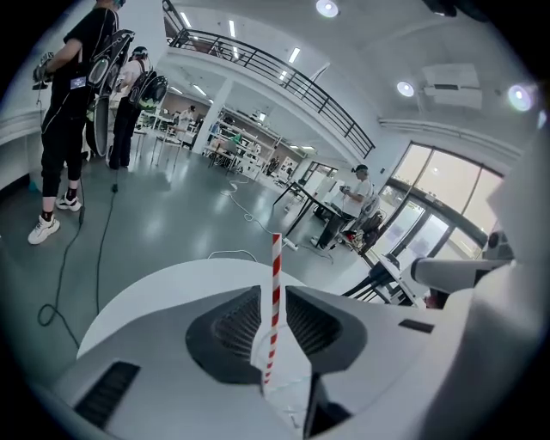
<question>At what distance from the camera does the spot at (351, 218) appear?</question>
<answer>2179 mm</answer>
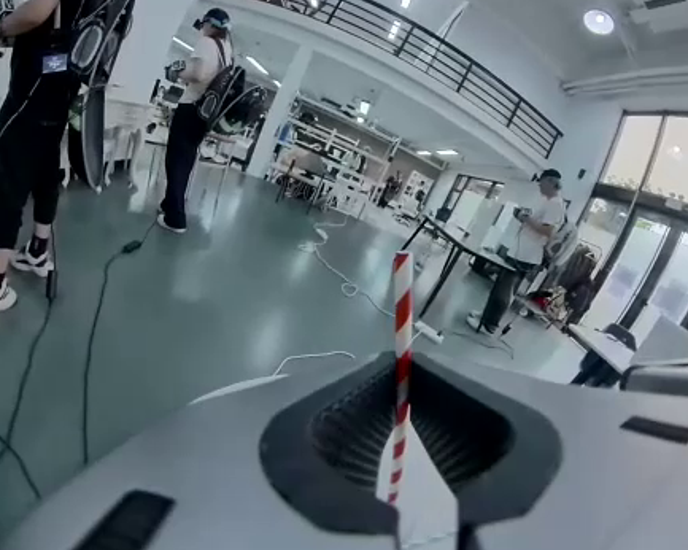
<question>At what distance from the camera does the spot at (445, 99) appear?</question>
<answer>3349 mm</answer>
